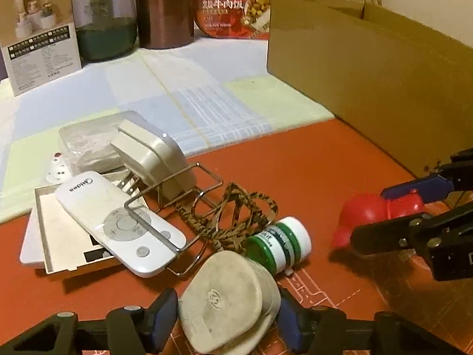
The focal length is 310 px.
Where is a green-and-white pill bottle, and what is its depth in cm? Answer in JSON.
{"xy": [282, 240], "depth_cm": 18.8}
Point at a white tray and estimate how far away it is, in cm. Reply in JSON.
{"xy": [46, 242], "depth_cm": 19.1}
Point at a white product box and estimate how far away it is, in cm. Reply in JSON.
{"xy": [38, 32], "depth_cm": 35.4}
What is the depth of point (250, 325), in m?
0.126
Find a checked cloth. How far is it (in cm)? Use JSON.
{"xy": [194, 94], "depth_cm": 37.7}
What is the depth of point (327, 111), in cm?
36.1
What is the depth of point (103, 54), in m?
0.460
